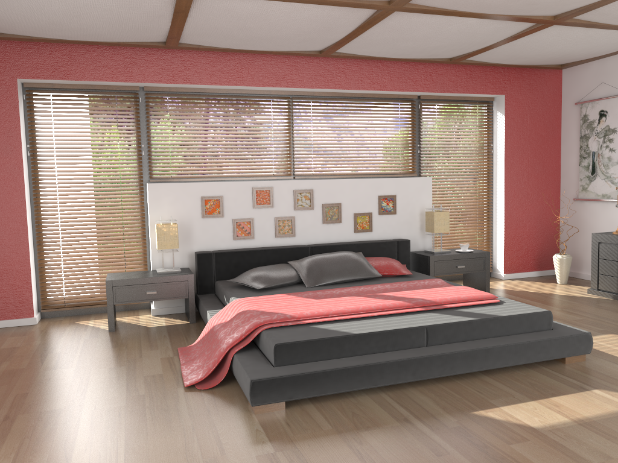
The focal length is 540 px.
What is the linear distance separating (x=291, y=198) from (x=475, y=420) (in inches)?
121

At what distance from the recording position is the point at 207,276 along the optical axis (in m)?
4.82

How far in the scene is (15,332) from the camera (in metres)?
4.41

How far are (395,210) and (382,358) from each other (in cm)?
282

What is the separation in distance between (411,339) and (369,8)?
2260mm

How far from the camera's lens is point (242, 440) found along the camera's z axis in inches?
95.8

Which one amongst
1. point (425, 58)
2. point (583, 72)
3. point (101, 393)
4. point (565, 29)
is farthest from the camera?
point (583, 72)

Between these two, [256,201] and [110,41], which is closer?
[110,41]

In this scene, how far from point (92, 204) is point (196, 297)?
1294 millimetres

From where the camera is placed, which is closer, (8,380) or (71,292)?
(8,380)

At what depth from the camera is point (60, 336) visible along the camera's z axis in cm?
425

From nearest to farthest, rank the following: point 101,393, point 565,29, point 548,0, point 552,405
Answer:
point 552,405 < point 101,393 < point 548,0 < point 565,29

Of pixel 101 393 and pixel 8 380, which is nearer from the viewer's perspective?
pixel 101 393

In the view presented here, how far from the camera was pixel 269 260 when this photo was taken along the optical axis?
4.99 metres

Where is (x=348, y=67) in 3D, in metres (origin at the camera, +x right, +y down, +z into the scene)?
(0.40, -1.65, 5.40)

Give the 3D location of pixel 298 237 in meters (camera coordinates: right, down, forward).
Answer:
(-0.10, 0.06, 5.27)

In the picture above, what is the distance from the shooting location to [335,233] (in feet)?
17.7

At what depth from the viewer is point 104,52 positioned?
468cm

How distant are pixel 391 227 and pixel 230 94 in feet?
6.94

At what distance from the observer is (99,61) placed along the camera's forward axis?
4675mm

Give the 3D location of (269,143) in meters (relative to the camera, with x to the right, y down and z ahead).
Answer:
(-0.40, -0.88, 5.39)

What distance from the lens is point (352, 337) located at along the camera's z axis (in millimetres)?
2996

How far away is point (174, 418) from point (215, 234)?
2.49m
